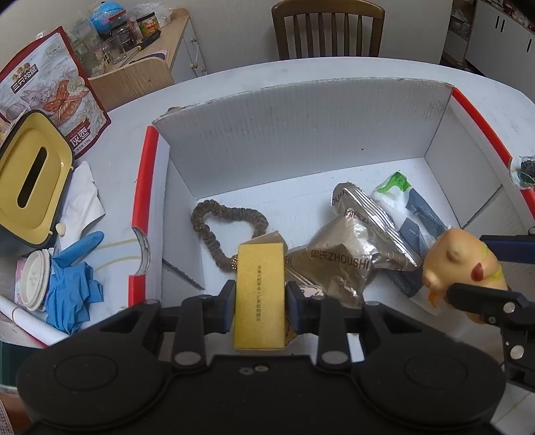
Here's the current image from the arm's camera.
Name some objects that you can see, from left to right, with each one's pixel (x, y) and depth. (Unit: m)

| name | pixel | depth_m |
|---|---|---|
| blue rubber glove | [72, 289] | 0.195 |
| wooden chair | [114, 89] | 0.368 |
| glass jar | [114, 52] | 0.501 |
| brown hair tie | [260, 223] | 0.224 |
| white cardboard box | [276, 139] | 0.206 |
| gold foil packet | [341, 258] | 0.169 |

